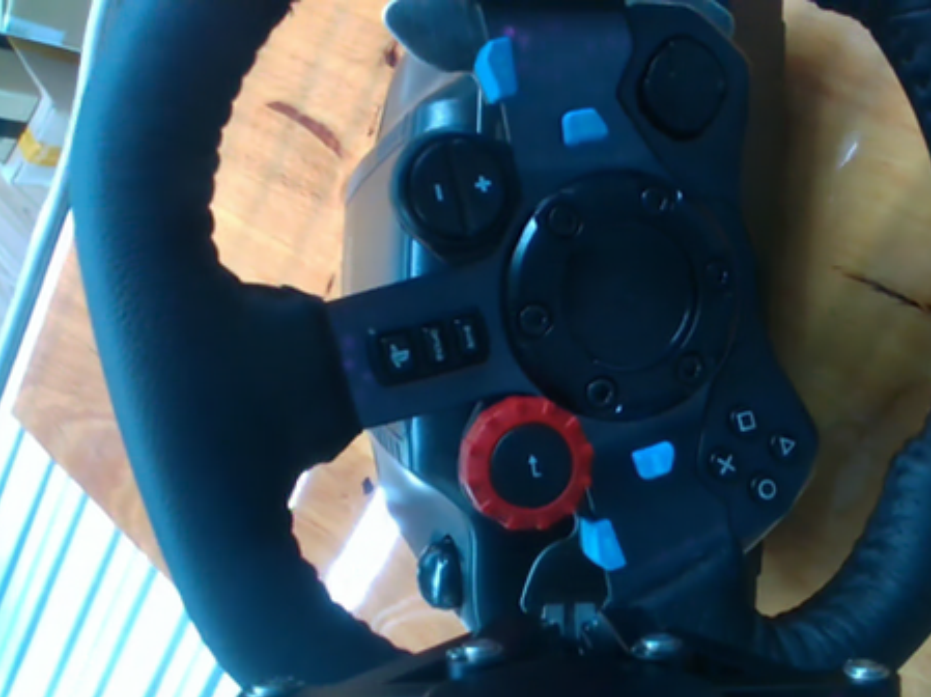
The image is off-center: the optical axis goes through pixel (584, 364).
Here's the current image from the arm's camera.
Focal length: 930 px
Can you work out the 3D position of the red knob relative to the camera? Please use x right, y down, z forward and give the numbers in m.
(-0.016, 0.023, 0.246)
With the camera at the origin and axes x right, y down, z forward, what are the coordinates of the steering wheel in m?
(-0.079, 0.010, 0.218)
